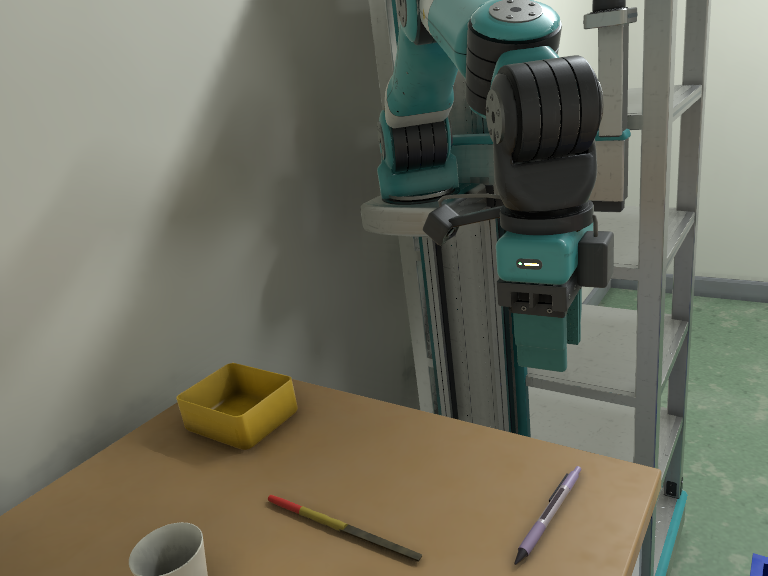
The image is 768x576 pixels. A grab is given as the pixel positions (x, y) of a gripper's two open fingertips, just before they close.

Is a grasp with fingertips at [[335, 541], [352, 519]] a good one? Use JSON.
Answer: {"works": true}

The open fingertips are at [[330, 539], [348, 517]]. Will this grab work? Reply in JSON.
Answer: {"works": true}

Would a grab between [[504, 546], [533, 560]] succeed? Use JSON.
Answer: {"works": false, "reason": "off_balance"}

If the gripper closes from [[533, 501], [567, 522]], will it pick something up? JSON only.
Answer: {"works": true}

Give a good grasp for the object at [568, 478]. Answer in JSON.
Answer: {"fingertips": [[534, 509], [566, 521]]}

